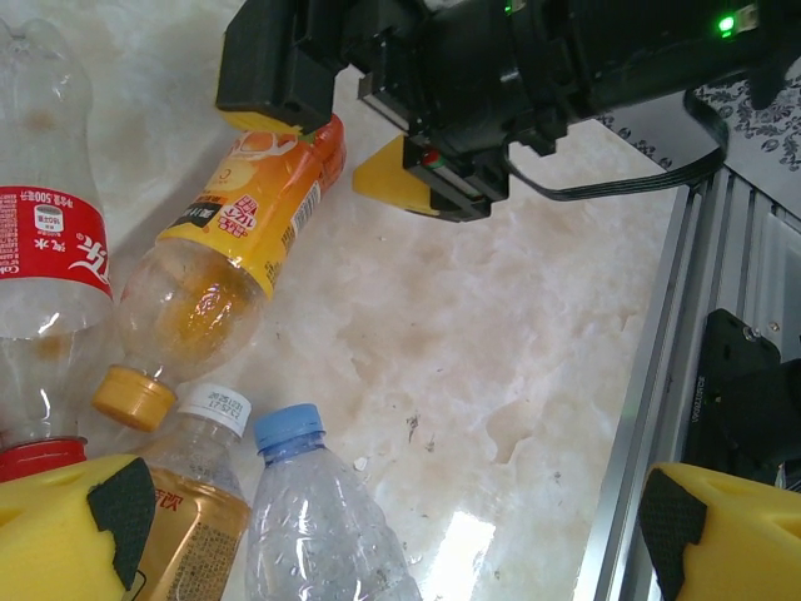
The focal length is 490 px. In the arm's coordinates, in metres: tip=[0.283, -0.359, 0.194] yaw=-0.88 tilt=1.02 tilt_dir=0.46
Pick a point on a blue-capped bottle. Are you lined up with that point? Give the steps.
Blue-capped bottle: pixel (319, 513)
Spot straight below the gripper: (280, 538)
Gap right in the image ~ 0.015 m
Gap up in the image ~ 0.011 m
Image right, in the arm's axes = (cos(yaw), sin(yaw)) = (cos(-0.88), sin(-0.88)) = (0.637, -0.771)
Image up, in the arm's axes = (-sin(yaw), cos(yaw)) = (0.771, 0.637)
Move = gap right * image right + gap up * image up = 0.015 * (0.637, -0.771) + 0.011 * (0.771, 0.637) = (0.018, -0.005) m
Target = tip + move = (0.283, -0.359) + (0.018, -0.005) = (0.301, -0.364) m
Length of the move = sqrt(0.018**2 + (-0.005)**2) = 0.019 m
Lined up (within 0.02 m)? 0.019 < 0.02, so yes
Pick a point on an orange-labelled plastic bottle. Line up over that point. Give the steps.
Orange-labelled plastic bottle: pixel (244, 239)
Spot straight below the gripper: (280, 538)
Gap right in the image ~ -0.036 m
Gap up in the image ~ 0.127 m
Image right, in the arm's axes = (cos(yaw), sin(yaw)) = (cos(-0.88), sin(-0.88)) = (0.637, -0.771)
Image up, in the arm's axes = (-sin(yaw), cos(yaw)) = (0.771, 0.637)
Move = gap right * image right + gap up * image up = -0.036 * (0.637, -0.771) + 0.127 * (0.771, 0.637) = (0.075, 0.109) m
Target = tip + move = (0.283, -0.359) + (0.075, 0.109) = (0.358, -0.250) m
Length of the move = sqrt(0.075**2 + 0.109**2) = 0.132 m
Lined up to begin with (within 0.02 m)? 0.132 >= 0.02, so no
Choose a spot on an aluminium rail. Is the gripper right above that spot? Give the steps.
Aluminium rail: pixel (651, 377)
Spot straight below the gripper: (280, 538)
Gap right in the image ~ 0.269 m
Gap up in the image ~ 0.120 m
Image right, in the arm's axes = (cos(yaw), sin(yaw)) = (cos(-0.88), sin(-0.88)) = (0.637, -0.771)
Image up, in the arm's axes = (-sin(yaw), cos(yaw)) = (0.771, 0.637)
Move = gap right * image right + gap up * image up = 0.269 * (0.637, -0.771) + 0.120 * (0.771, 0.637) = (0.264, -0.131) m
Target = tip + move = (0.283, -0.359) + (0.264, -0.131) = (0.547, -0.490) m
Length of the move = sqrt(0.264**2 + (-0.131)**2) = 0.295 m
Lined up (within 0.02 m)? 0.295 >= 0.02, so no
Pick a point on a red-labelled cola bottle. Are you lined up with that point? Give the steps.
Red-labelled cola bottle: pixel (50, 263)
Spot straight below the gripper: (280, 538)
Gap right in the image ~ -0.111 m
Gap up in the image ~ 0.098 m
Image right, in the arm's axes = (cos(yaw), sin(yaw)) = (cos(-0.88), sin(-0.88)) = (0.637, -0.771)
Image up, in the arm's axes = (-sin(yaw), cos(yaw)) = (0.771, 0.637)
Move = gap right * image right + gap up * image up = -0.111 * (0.637, -0.771) + 0.098 * (0.771, 0.637) = (0.005, 0.148) m
Target = tip + move = (0.283, -0.359) + (0.005, 0.148) = (0.288, -0.211) m
Length of the move = sqrt(0.005**2 + 0.148**2) = 0.148 m
Lined up (within 0.02 m)? 0.148 >= 0.02, so no
